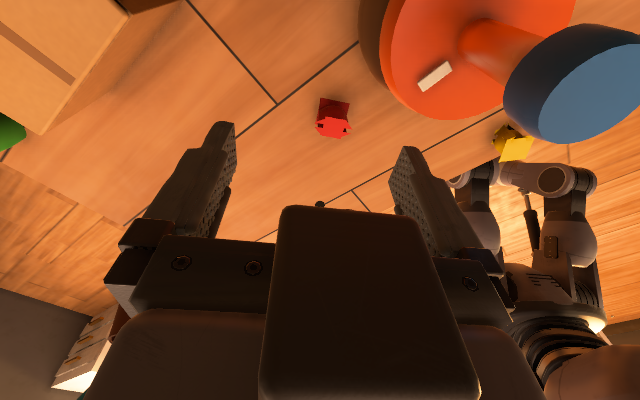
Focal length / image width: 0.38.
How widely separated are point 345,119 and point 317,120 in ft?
0.10

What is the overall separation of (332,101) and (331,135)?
0.04 m

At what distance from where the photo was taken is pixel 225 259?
2.70 inches

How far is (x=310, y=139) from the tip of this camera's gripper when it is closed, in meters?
0.14

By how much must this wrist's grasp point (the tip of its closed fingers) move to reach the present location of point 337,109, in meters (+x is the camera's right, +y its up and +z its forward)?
(0.017, 0.058, 0.090)

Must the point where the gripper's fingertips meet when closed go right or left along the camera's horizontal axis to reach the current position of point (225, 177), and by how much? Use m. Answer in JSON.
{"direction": "left", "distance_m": 0.047}

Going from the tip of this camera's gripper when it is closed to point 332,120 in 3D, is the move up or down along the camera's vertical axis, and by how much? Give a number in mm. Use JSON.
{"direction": "up", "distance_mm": 46}

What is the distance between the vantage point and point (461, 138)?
11.45 inches

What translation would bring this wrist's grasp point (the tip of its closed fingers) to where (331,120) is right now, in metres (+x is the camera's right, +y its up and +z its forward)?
(0.012, 0.046, 0.086)

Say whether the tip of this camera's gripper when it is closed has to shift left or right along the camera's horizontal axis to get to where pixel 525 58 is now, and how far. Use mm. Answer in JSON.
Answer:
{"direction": "right", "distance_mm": 77}

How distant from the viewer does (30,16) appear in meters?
0.14

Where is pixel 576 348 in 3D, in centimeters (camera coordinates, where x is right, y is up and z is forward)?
(54.0, -31.2, 55.1)

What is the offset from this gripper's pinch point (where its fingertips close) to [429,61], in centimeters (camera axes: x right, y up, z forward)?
(6.8, 5.8, 0.5)

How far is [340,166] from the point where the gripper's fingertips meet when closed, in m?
0.16

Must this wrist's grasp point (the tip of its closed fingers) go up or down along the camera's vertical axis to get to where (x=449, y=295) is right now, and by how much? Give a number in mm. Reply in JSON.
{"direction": "down", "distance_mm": 53}

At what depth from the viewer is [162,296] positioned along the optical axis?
0.06 metres

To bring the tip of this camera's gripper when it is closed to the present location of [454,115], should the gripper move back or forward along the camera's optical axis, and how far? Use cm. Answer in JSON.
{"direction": "forward", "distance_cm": 2.9}

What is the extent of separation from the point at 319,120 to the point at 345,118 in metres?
0.03

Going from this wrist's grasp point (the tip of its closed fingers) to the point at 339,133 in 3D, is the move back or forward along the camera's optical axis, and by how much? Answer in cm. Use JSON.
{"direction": "forward", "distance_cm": 9.5}

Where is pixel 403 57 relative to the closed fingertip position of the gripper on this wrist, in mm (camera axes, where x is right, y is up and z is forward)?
(52, 60, 3)
